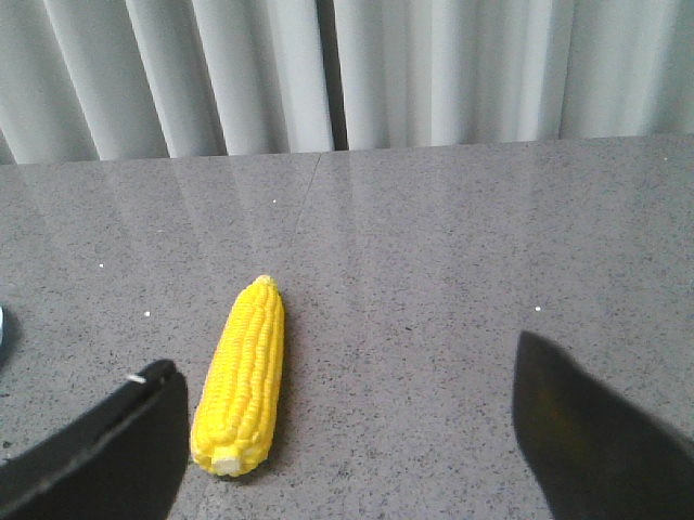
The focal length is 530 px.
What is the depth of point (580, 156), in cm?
65.4
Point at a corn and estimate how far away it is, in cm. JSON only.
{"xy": [232, 430], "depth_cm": 31.0}
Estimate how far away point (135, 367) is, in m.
0.42
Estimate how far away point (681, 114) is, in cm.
68.5
